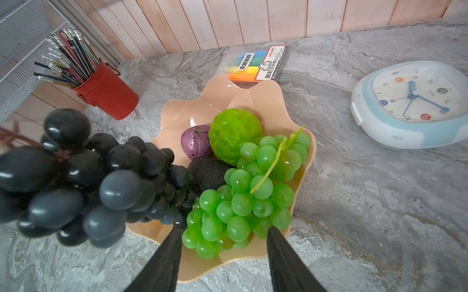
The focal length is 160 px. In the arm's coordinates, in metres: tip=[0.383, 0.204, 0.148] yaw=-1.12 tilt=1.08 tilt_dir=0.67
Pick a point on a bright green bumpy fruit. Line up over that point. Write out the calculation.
Bright green bumpy fruit: pixel (236, 127)
Spot straight below the gripper: (242, 241)
Error right in the image: about -0.001 m
Error up in the image: about 0.113 m
Image right, in the arm's axes = (cos(yaw), sin(yaw)) = (cos(-1.12), sin(-1.12)) = (0.436, -0.900)
Image up, in the arm's axes = (-sin(yaw), cos(yaw)) = (0.900, 0.436)
Move = error right * image right + error up * image up = -0.001 * (0.436, -0.900) + 0.113 * (0.900, 0.436) = (0.101, 0.050) m
New position = tip + move = (0.383, 0.204) + (0.101, 0.050) = (0.484, 0.254) m
Length of the move = sqrt(0.101^2 + 0.050^2) = 0.113 m
Lined up before moving (within 0.02 m)? 0.113 >= 0.02, so no
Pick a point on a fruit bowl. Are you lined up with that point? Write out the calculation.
Fruit bowl: pixel (184, 114)
Spot straight below the gripper: (242, 241)
Error right in the image: about -0.103 m
Error up in the image: about 0.190 m
Image right, in the arm's axes = (cos(yaw), sin(yaw)) = (cos(-1.12), sin(-1.12)) = (0.436, -0.900)
Image up, in the arm's axes = (-sin(yaw), cos(yaw)) = (0.900, 0.436)
Move = error right * image right + error up * image up = -0.103 * (0.436, -0.900) + 0.190 * (0.900, 0.436) = (0.126, 0.176) m
New position = tip + move = (0.383, 0.204) + (0.126, 0.176) = (0.509, 0.380) m
Length of the move = sqrt(0.126^2 + 0.176^2) = 0.216 m
Lined up (within 0.02 m)? 0.216 >= 0.02, so no
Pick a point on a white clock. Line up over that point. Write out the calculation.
White clock: pixel (410, 99)
Spot straight below the gripper: (242, 241)
Error right in the image: about 0.186 m
Error up in the image: about 0.123 m
Image right, in the arm's axes = (cos(yaw), sin(yaw)) = (cos(-1.12), sin(-1.12)) = (0.436, -0.900)
Image up, in the arm's axes = (-sin(yaw), cos(yaw)) = (0.900, 0.436)
Move = error right * image right + error up * image up = 0.186 * (0.436, -0.900) + 0.123 * (0.900, 0.436) = (0.192, -0.114) m
New position = tip + move = (0.383, 0.204) + (0.192, -0.114) = (0.575, 0.090) m
Length of the move = sqrt(0.192^2 + (-0.114)^2) = 0.223 m
Lined up before moving (within 0.02 m)? 0.223 >= 0.02, so no
